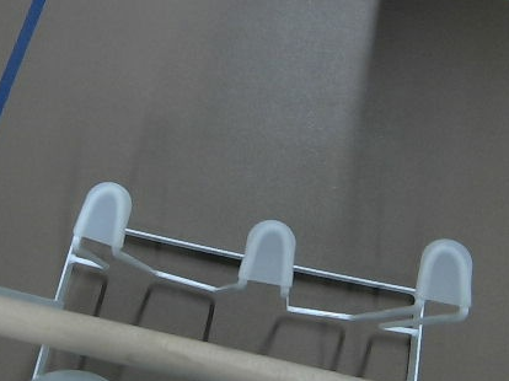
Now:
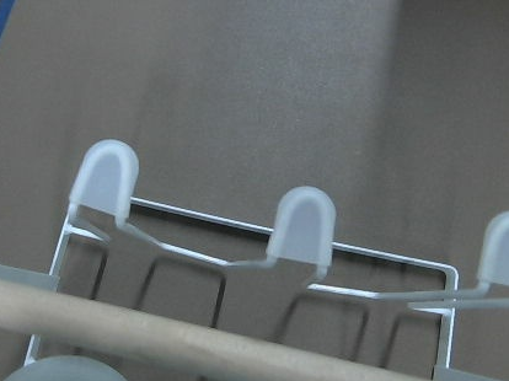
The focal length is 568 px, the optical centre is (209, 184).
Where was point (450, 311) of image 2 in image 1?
[417, 331]
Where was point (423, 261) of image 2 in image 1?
[392, 285]
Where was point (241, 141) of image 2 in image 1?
[228, 178]
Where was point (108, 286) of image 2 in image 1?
[108, 311]
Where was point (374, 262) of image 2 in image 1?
[349, 287]
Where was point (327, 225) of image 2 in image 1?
[289, 252]
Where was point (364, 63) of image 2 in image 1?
[339, 106]
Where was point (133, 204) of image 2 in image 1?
[129, 236]
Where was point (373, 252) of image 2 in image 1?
[347, 278]
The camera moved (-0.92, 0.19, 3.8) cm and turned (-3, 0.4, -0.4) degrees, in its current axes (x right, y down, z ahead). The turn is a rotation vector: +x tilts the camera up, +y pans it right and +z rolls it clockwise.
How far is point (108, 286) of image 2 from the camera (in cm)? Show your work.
In image 1: (108, 311)
Lens distortion: small
With the camera's turn undone = (108, 311) rotated by (3, -0.4, 0.4) degrees = (104, 280)
Parallax in y = 280 - 286 = -6 px, too small to triangulate
Depth by eye ~ 33.8 cm
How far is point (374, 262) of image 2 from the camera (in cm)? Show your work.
In image 1: (349, 287)
Lens distortion: small
With the camera's turn undone = (349, 287) rotated by (3, -0.4, 0.4) degrees = (343, 257)
Parallax in x = 343 - 374 = -31 px
Pixels from centre = 343 - 209 = 134 px
Depth = (focal length * move right - pixels from centre * move ahead) / parallax = (568 * (-0.92) - 134 * 3.8) / (-31) = (-522.56 - 509.2) / (-31) = -1031.76 / (-31) = 33.3 cm
